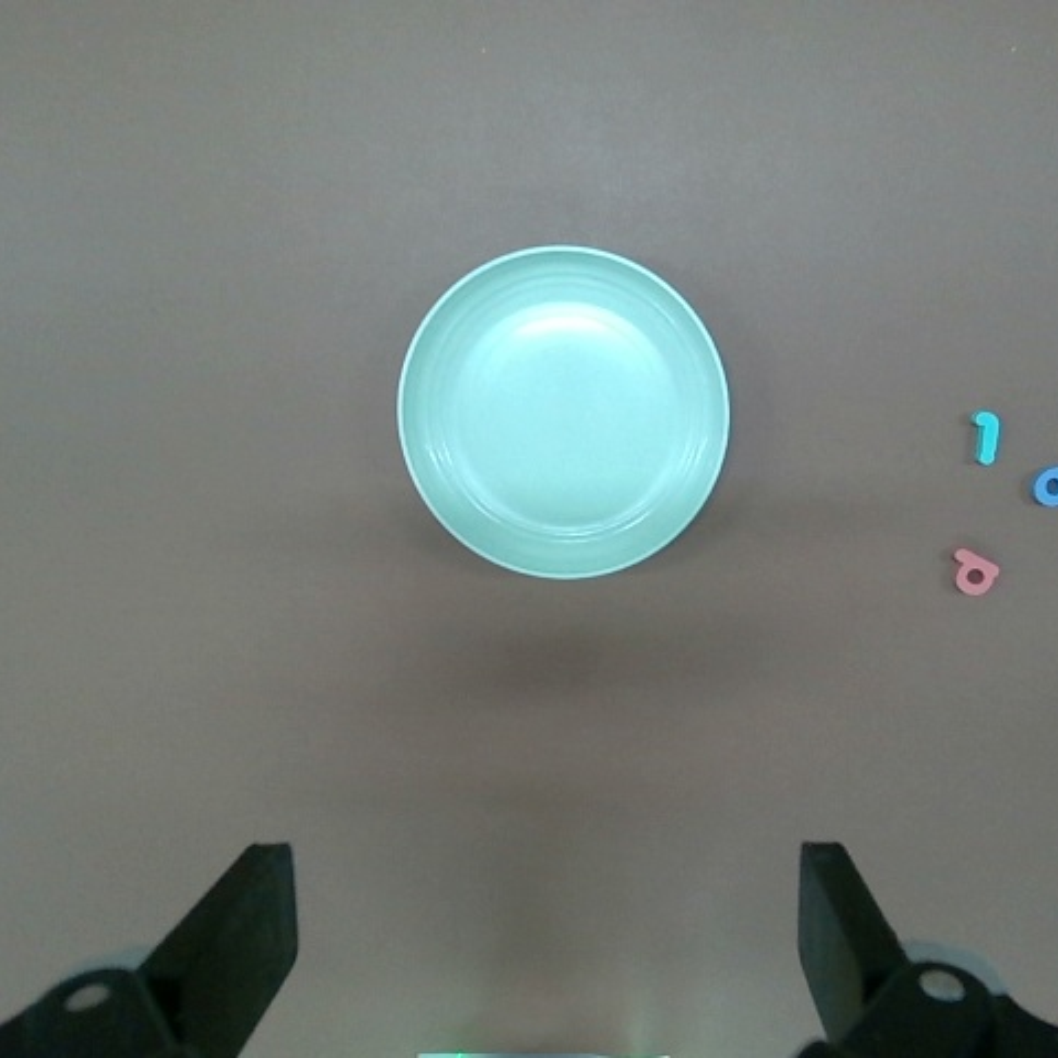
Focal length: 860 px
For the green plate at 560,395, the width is 20 centimeters.
